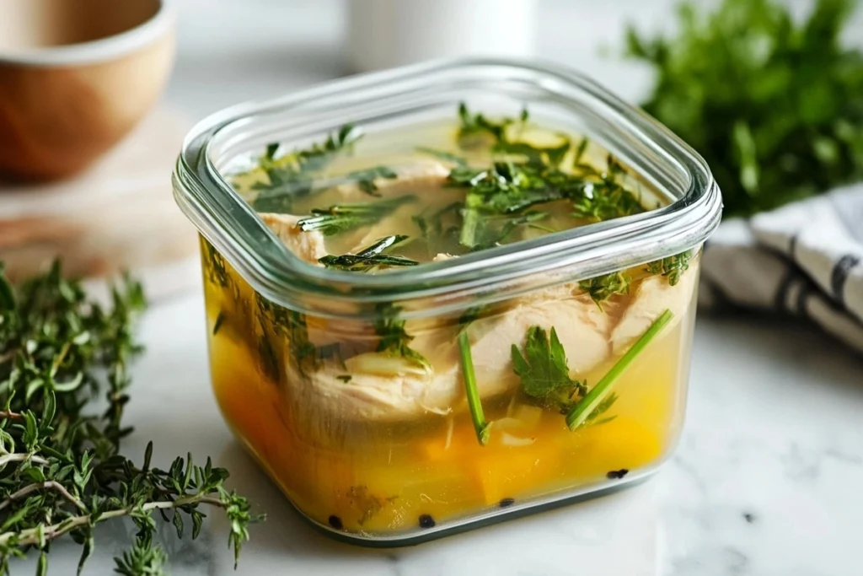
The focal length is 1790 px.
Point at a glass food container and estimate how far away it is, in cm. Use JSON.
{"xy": [450, 293], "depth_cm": 51.1}
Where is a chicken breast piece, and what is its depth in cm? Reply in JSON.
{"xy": [439, 348], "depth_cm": 52.3}
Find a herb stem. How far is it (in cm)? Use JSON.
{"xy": [613, 374], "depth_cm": 54.1}
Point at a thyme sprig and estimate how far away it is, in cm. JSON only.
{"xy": [351, 215], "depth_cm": 56.6}
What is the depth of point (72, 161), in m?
0.684
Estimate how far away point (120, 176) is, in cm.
70.7
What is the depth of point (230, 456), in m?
0.601
